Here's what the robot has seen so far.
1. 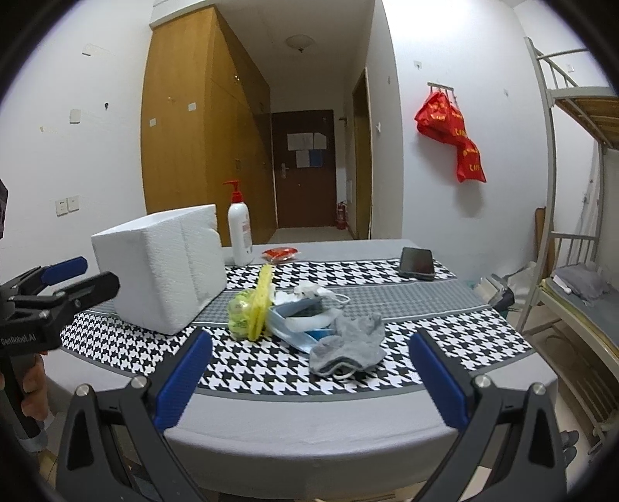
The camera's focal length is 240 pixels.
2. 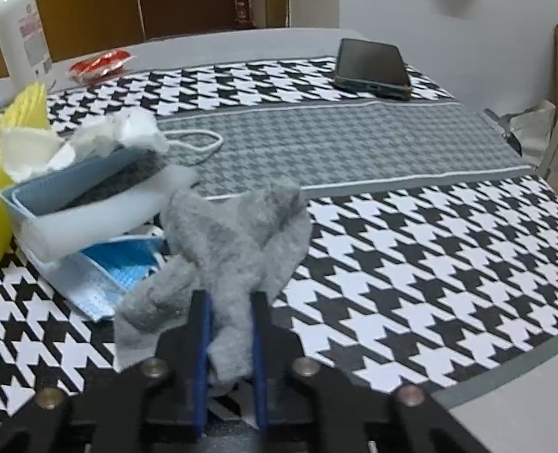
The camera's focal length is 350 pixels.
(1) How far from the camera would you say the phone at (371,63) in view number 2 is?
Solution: Maybe 336 mm.
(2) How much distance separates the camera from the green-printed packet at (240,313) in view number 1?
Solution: Estimated at 297 mm.
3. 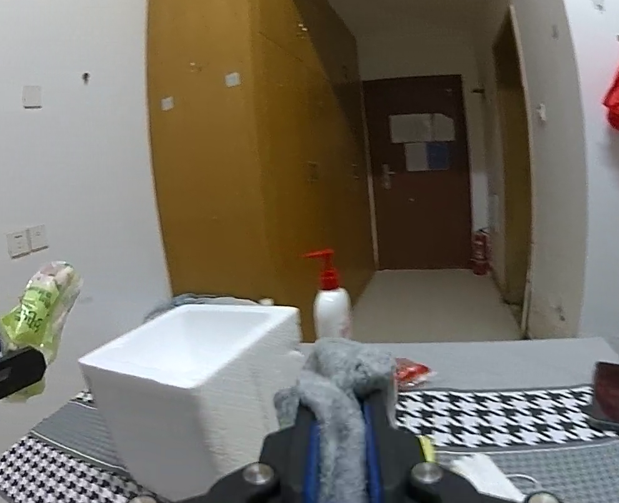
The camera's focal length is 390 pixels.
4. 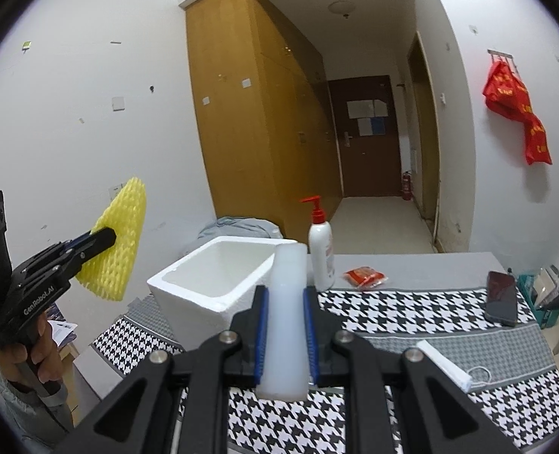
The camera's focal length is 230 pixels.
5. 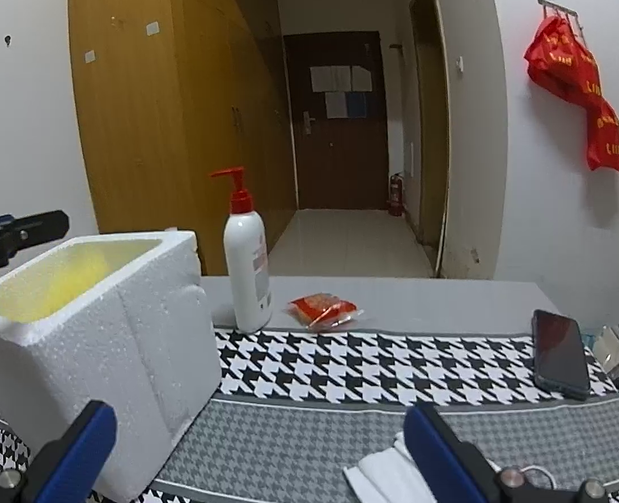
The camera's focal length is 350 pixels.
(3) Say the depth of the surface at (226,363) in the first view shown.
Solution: Looks like 256 mm.
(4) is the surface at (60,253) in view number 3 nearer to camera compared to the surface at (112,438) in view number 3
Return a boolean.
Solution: false
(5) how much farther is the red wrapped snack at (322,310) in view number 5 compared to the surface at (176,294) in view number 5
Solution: 170 mm farther.
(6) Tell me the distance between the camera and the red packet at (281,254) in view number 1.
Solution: It's roughly 549 mm from the lens.
